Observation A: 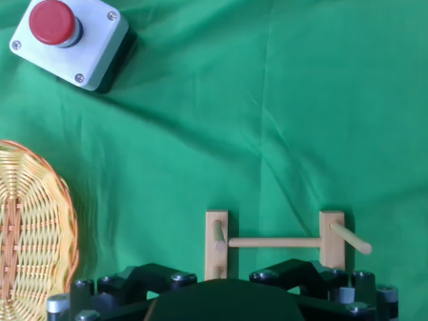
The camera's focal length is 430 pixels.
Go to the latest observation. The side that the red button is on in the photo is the left.
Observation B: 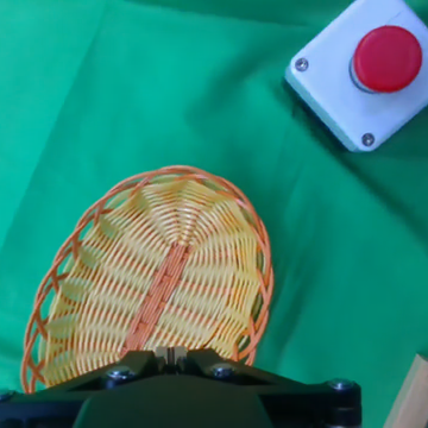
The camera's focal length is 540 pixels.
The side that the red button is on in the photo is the right.
